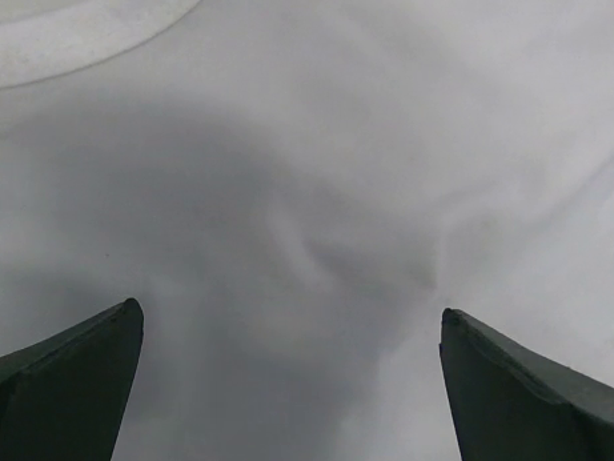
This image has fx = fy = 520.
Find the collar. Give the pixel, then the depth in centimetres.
59,47, 13 cm
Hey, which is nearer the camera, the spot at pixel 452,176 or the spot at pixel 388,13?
Between the spot at pixel 388,13 and the spot at pixel 452,176, the nearer to the camera turns out to be the spot at pixel 388,13.
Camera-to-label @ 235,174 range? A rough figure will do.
I don't see any label in this image.
